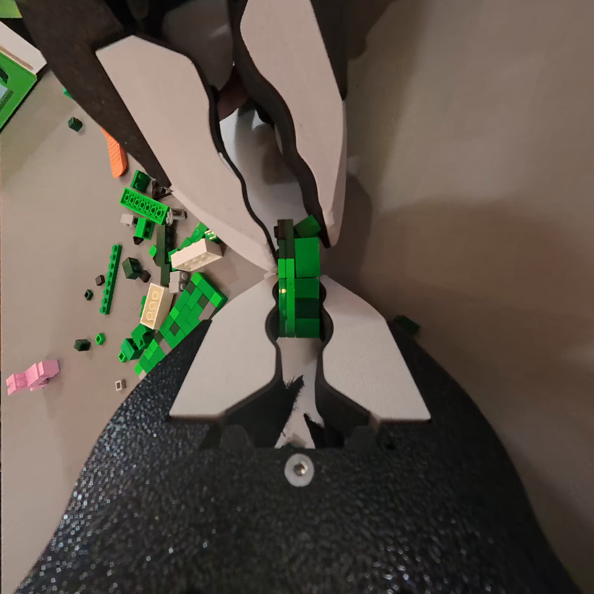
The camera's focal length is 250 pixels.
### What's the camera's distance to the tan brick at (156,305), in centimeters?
18.8

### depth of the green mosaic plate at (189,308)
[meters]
0.179

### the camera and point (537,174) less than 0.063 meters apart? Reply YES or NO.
NO

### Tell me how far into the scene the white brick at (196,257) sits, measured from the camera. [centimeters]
16.9

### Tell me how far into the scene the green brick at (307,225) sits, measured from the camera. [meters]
0.108

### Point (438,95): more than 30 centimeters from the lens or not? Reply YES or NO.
NO

